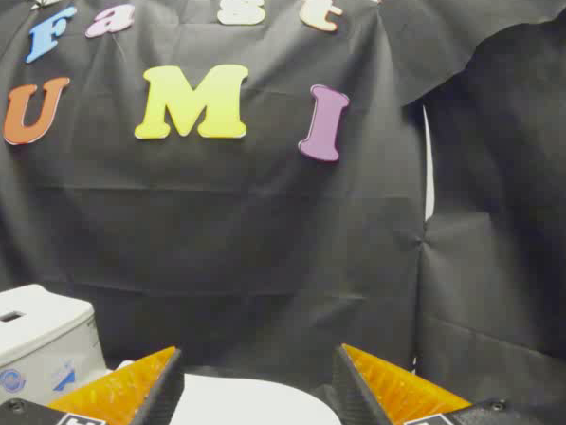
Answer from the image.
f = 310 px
From the camera, how far is the spot at pixel column 369, row 115, in centimeters?
approximately 100.8 centimeters

What depth would a depth sensor at the camera report for the spot at pixel column 344, row 266, in centimeters?
approximately 102.4 centimeters

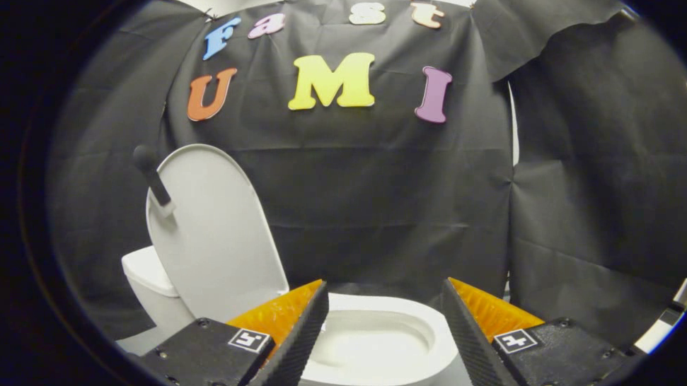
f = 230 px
From the camera, how far is the spot at pixel column 509, row 126, in centimeters?
approximately 73.1 centimeters

What depth would a depth sensor at the camera report for the spot at pixel column 466, row 160, in centimeters?
approximately 88.0 centimeters

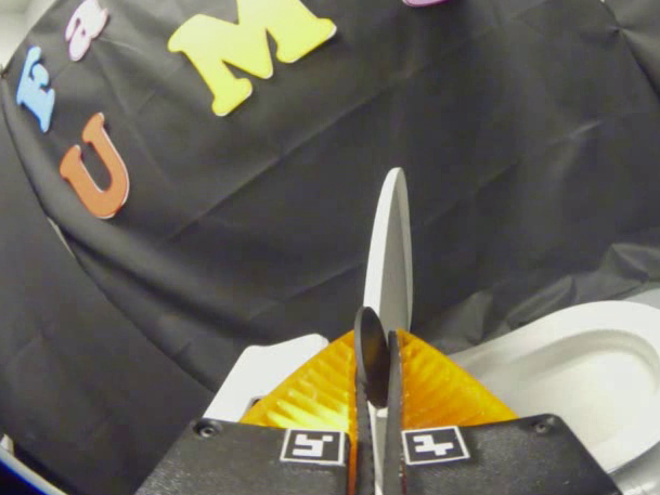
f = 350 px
From the camera, how far is the spot at pixel column 169, row 266, in centimeters?
approximately 108.3 centimeters

What depth would a depth sensor at the camera report for the spot at pixel column 116, row 156, in centimeters?
approximately 90.0 centimeters

